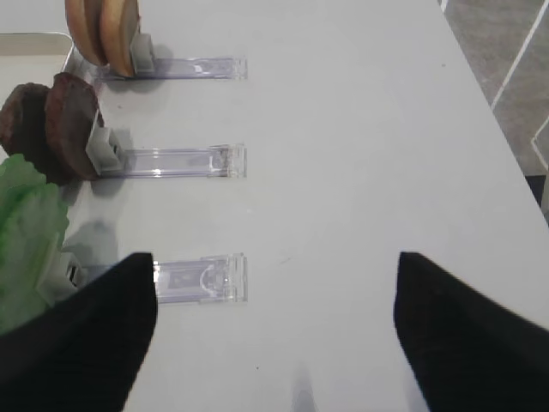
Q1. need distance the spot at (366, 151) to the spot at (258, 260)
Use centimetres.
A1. 16.2 cm

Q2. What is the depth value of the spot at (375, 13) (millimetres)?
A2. 562 mm

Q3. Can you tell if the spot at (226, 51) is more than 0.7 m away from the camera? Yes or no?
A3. no

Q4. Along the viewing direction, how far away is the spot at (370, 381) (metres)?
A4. 0.287 m

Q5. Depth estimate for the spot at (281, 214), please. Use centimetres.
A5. 36.0 cm

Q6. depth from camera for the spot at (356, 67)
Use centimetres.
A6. 49.4 cm

